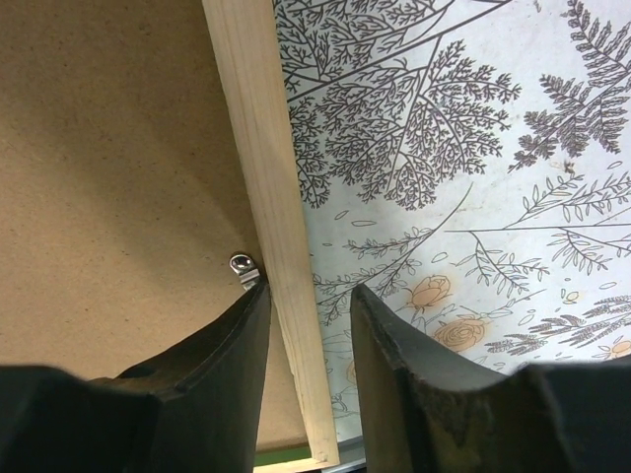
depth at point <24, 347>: 16.5 cm.
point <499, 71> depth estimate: 13.0 cm.
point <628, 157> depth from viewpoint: 15.6 cm.
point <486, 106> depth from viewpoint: 13.7 cm.
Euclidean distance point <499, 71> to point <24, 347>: 19.8 cm.
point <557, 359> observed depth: 23.7 cm.
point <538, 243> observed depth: 17.8 cm.
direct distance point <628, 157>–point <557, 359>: 12.9 cm.
